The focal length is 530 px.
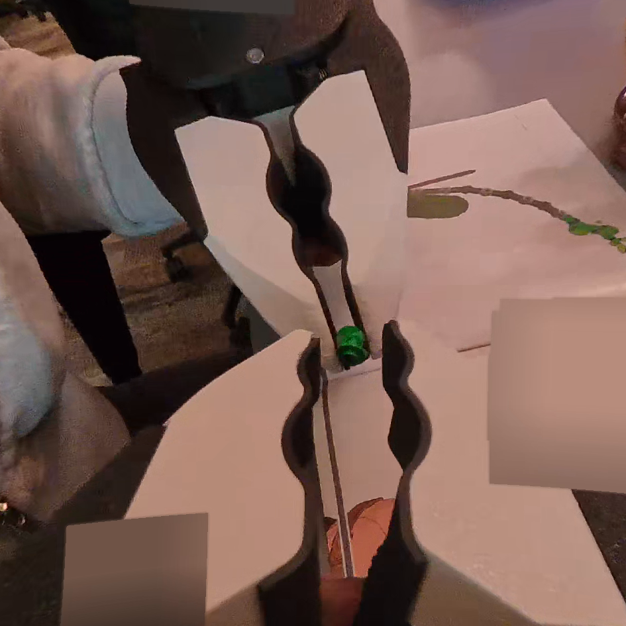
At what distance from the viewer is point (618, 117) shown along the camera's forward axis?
29.1cm

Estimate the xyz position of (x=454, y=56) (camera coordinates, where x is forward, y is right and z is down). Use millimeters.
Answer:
(440, 114, -198)

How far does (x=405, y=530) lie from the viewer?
2.78 inches

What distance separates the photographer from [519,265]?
0.253m

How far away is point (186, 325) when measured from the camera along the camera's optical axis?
138.0 centimetres

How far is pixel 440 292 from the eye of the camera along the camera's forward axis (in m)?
0.253

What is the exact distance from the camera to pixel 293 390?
0.333ft

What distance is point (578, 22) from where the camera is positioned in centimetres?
43.2

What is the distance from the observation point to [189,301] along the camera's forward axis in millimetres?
1451

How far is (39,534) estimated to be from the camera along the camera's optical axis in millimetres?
76
